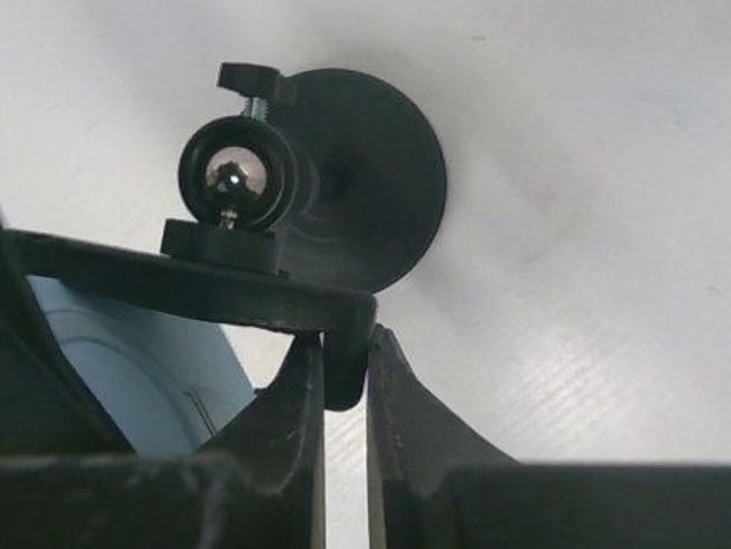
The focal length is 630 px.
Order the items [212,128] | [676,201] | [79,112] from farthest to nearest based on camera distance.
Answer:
[79,112], [676,201], [212,128]

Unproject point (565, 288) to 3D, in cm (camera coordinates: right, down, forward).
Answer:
(9.6, 0.7, 30.5)

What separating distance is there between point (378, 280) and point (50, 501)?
28.0 centimetres

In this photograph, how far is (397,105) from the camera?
0.296 metres

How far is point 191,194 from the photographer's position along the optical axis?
0.438 ft

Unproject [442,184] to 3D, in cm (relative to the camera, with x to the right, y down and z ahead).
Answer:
(3.7, -4.3, 30.6)

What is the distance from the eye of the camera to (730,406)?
0.966ft

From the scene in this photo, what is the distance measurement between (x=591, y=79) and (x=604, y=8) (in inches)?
1.33

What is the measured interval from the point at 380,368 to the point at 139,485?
0.267 feet

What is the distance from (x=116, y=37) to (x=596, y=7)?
0.823 ft

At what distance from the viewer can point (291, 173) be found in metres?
0.136

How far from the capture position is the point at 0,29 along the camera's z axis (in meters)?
0.355

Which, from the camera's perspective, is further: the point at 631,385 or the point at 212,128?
the point at 631,385

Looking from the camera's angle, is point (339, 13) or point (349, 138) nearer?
point (349, 138)

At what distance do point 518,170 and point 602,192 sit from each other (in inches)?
1.60

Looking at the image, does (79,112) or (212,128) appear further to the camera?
(79,112)

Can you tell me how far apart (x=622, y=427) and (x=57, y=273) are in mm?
268

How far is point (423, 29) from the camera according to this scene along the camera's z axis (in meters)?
0.312

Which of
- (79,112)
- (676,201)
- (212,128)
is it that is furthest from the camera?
(79,112)

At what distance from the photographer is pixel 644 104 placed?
0.969 feet

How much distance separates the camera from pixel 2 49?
35.6cm

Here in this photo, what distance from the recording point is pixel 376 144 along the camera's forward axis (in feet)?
0.973

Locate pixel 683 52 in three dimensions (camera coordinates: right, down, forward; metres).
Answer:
(0.148, -0.103, 0.291)
